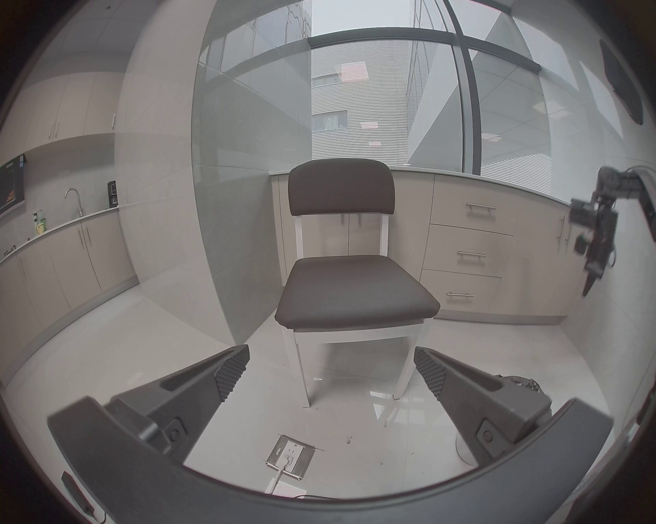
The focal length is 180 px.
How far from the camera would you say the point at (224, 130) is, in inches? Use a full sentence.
From the viewpoint of this photo, the point at (224, 130) is 20.0 in away.
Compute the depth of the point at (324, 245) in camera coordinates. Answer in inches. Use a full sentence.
From the lens, the point at (324, 245) is about 36.6 in away.
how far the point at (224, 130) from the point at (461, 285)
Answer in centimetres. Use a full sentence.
The estimated distance from the point at (461, 285) to the point at (224, 130) is 126.4 cm.
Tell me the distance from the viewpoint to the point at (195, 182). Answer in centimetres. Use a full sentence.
Along the camera's viewing axis, the point at (195, 182) is 46.4 cm out.
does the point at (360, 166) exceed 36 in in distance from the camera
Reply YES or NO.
NO
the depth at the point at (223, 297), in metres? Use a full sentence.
The distance between the lens and the point at (223, 297) is 0.659 m.
